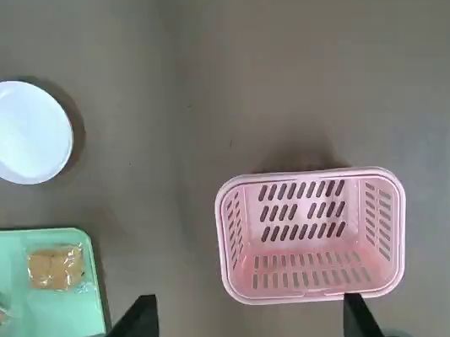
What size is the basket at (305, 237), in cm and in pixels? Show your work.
True span ≈ 26.9 cm
Edge pixels: (219, 242), (403, 230)
Apparent span = sqrt((403 - 219)^2 + (242 - 230)^2) = 184 px
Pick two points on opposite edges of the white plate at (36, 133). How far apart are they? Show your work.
True span ≈ 17.3 cm
Edge pixels: (36, 87), (36, 183)
Apparent span = 183 - 87 = 96 px
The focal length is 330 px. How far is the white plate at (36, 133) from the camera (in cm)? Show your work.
Depth = focal length * true span / apparent span = 330 * 17.3 / 96 = 59.5 cm
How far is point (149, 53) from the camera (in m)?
0.567
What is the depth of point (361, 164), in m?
0.602
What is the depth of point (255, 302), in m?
0.492
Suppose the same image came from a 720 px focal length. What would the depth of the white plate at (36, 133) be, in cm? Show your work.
Depth = focal length * true span / apparent span = 720 * 17.3 / 96 = 129.8 cm
